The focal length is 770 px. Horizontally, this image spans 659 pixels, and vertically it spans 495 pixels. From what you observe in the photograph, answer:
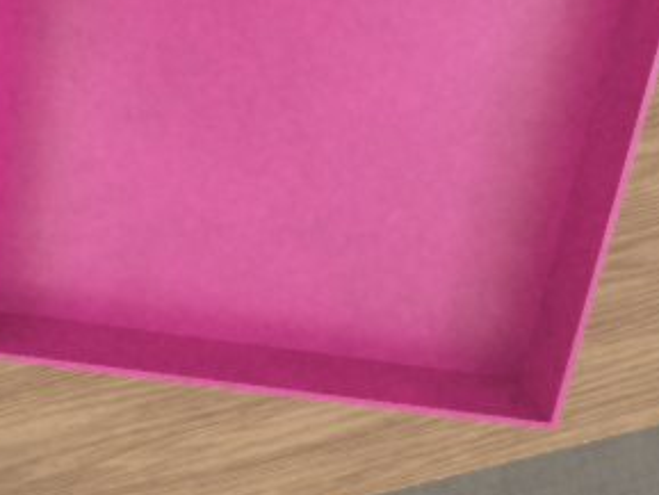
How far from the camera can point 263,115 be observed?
1.246 ft

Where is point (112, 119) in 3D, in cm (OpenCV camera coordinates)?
(-10.8, -6.4, 37.1)

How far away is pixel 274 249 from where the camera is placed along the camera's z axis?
0.41m

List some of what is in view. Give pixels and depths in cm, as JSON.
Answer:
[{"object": "tray", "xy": [306, 90], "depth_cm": 37.8}]

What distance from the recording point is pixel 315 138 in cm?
38.7

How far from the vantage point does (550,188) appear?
1.350 feet

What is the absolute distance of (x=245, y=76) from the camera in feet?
1.22

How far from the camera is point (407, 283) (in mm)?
420

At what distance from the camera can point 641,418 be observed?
46.9 centimetres

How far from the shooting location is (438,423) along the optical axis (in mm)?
455
